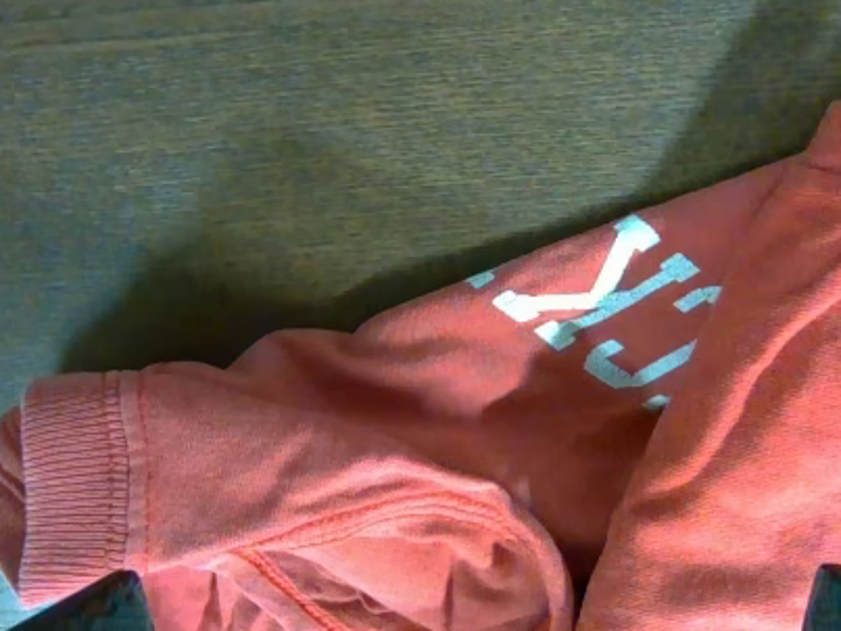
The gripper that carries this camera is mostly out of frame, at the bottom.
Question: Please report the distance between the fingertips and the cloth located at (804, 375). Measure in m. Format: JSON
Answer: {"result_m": 0.093}

